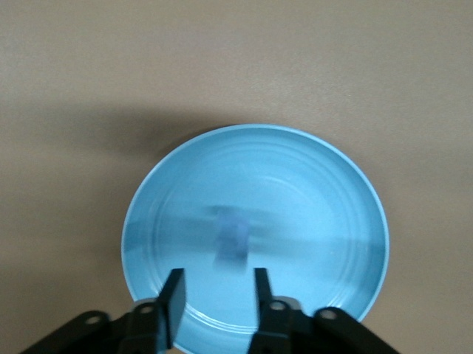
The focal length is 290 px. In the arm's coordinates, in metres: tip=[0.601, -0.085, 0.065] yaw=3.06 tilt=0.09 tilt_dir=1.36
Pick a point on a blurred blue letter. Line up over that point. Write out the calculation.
Blurred blue letter: at (231, 237)
Spot straight below the gripper: (224, 236)
Error right in the picture ~ 0.005 m
Error up in the picture ~ -0.001 m
Picture right, in the arm's axes = (cos(yaw), sin(yaw)) = (cos(3.06), sin(3.06)) = (-0.997, 0.082)
Picture up, in the arm's axes = (-sin(yaw), cos(yaw)) = (-0.082, -0.997)
Move = error right * picture right + error up * picture up = 0.005 * (-0.997, 0.082) + (-0.001) * (-0.082, -0.997) = (-0.005, 0.001) m
Target = tip + move = (0.601, -0.085) + (-0.005, 0.001) = (0.596, -0.084) m
Distance to move = sqrt((-0.005)**2 + 0.001**2) = 0.005 m
Lined up before the move (within 0.02 m)? 0.005 < 0.02, so yes
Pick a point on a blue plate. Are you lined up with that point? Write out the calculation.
Blue plate: at (310, 222)
Spot straight below the gripper: (224, 236)
Error right in the picture ~ 0.067 m
Error up in the picture ~ 0.011 m
Picture right, in the arm's axes = (cos(yaw), sin(yaw)) = (cos(3.06), sin(3.06)) = (-0.997, 0.082)
Picture up, in the arm's axes = (-sin(yaw), cos(yaw)) = (-0.082, -0.997)
Move = error right * picture right + error up * picture up = 0.067 * (-0.997, 0.082) + 0.011 * (-0.082, -0.997) = (-0.068, -0.005) m
Target = tip + move = (0.601, -0.085) + (-0.068, -0.005) = (0.533, -0.090) m
Distance to move = sqrt((-0.068)**2 + (-0.005)**2) = 0.068 m
Lined up (within 0.02 m)? 0.068 >= 0.02, so no
